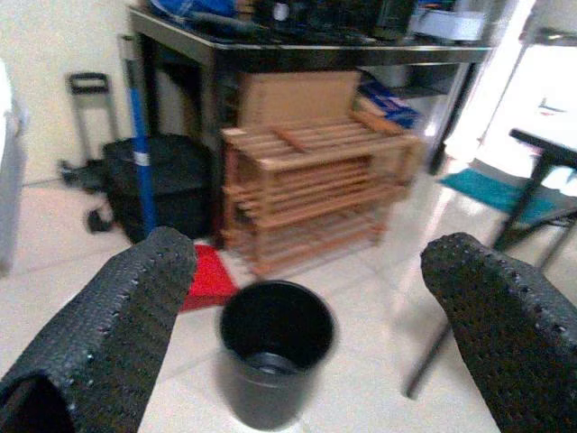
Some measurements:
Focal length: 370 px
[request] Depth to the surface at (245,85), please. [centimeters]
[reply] 102.8
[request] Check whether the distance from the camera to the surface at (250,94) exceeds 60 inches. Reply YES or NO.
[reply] NO
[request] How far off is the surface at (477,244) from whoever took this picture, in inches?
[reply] 3.5
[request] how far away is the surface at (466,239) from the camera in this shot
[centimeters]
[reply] 9.3
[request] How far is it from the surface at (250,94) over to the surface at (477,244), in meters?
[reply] 1.028
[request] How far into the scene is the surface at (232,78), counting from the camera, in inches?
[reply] 39.8
